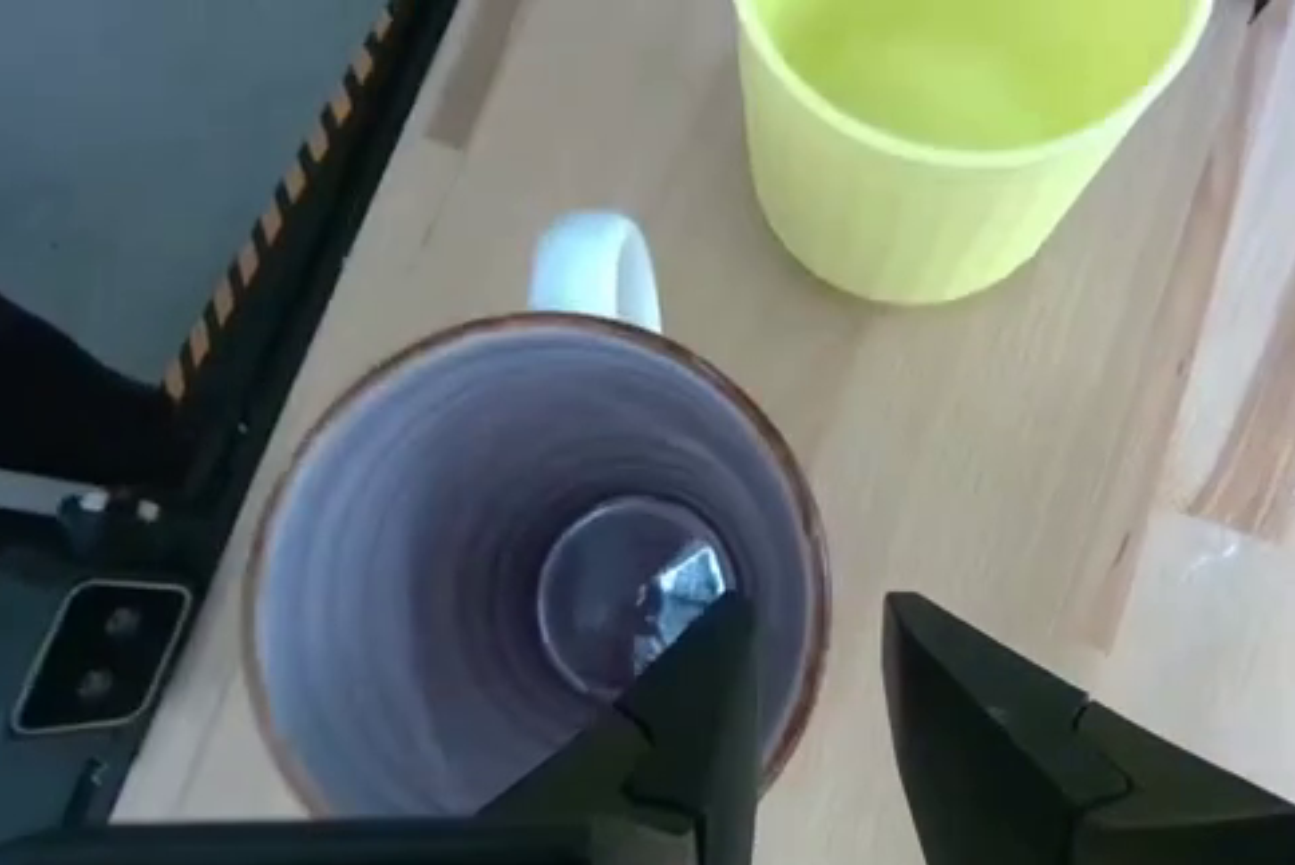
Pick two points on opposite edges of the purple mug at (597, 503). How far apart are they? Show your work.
Physical size ~ 8.0 cm
Edge pixels: (261, 542), (803, 480)
Size in pixels = sqrt((803 - 261)**2 + (542 - 480)**2) = 546 px
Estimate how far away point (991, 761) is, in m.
0.074
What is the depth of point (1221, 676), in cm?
26.9
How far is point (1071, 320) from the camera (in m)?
0.248
